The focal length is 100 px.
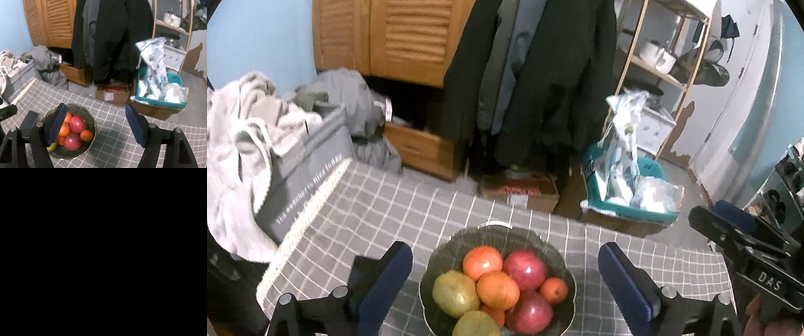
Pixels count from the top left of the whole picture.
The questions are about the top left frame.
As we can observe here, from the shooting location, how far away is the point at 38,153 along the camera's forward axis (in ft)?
0.137

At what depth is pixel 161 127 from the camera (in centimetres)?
34.2

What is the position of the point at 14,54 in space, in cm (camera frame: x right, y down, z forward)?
(-101.2, -33.3, 74.4)

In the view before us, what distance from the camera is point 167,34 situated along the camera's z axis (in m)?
0.661

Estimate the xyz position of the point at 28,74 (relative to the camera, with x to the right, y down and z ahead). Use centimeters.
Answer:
(-49.5, -6.0, 51.8)

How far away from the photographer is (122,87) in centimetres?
84.4

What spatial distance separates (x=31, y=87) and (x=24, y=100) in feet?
0.347

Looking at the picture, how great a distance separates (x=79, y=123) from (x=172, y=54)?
2.363ft

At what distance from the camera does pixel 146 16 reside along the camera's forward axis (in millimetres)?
519

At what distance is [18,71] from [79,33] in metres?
0.459

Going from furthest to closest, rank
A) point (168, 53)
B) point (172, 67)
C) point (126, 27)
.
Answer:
point (172, 67) → point (168, 53) → point (126, 27)

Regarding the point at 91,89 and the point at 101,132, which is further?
the point at 91,89

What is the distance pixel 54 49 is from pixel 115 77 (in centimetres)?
71.7

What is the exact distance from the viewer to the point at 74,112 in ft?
1.406

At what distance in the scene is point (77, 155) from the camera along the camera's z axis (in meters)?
0.258

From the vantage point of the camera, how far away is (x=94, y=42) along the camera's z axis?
20.75 inches

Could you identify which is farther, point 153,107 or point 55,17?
point 55,17
